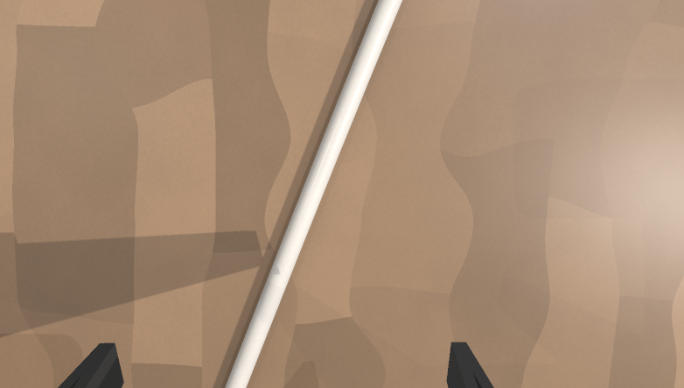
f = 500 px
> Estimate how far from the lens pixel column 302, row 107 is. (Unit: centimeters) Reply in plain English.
Approximately 13.9 centimetres.
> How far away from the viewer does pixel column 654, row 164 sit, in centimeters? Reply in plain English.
About 14.4 centimetres from the camera.
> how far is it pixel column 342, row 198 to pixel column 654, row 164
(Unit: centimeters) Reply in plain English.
I get 9.1 centimetres.
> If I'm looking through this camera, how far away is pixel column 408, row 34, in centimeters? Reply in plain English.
Somewhere near 13.6 centimetres.
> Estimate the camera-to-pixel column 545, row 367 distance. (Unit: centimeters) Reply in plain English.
The camera is 15.3 centimetres from pixel column 545, row 367.
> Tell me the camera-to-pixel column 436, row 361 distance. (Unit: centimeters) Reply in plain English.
Approximately 15.2 centimetres.
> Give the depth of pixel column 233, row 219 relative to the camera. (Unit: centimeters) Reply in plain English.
It's 14.3 centimetres away.
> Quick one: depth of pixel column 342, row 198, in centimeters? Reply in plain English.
14.3 centimetres, roughly.
